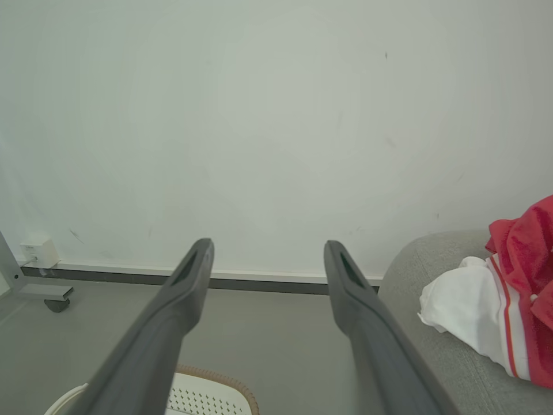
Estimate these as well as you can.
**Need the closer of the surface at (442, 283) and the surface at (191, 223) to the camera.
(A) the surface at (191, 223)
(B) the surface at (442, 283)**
B

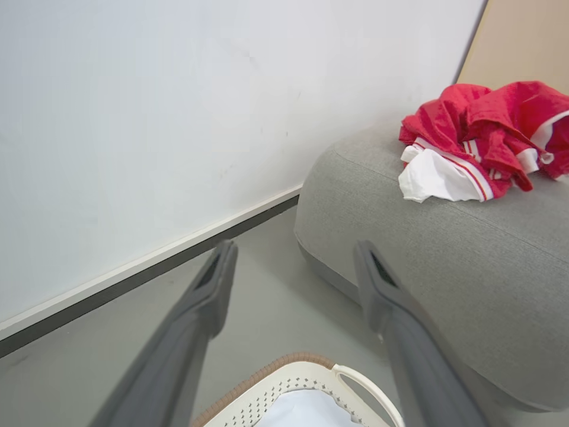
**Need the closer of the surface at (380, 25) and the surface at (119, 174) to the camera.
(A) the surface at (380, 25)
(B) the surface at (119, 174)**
B

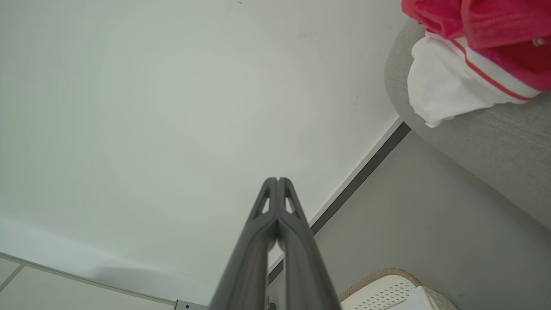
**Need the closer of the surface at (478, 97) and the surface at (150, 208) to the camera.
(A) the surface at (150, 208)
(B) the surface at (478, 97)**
B

